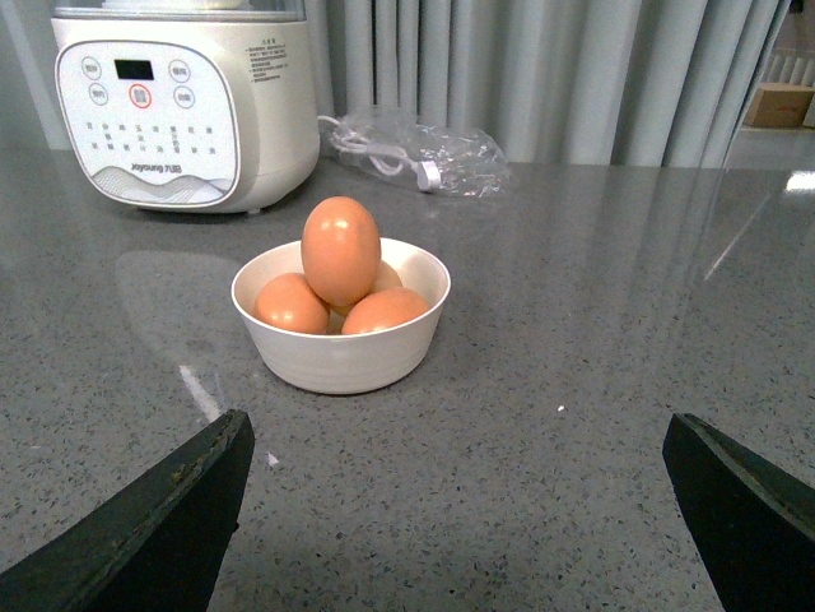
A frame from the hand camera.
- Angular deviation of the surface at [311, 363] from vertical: 15 degrees
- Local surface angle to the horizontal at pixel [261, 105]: 88 degrees
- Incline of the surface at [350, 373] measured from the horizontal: 75 degrees
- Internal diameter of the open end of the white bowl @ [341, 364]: 11 cm
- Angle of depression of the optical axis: 30 degrees
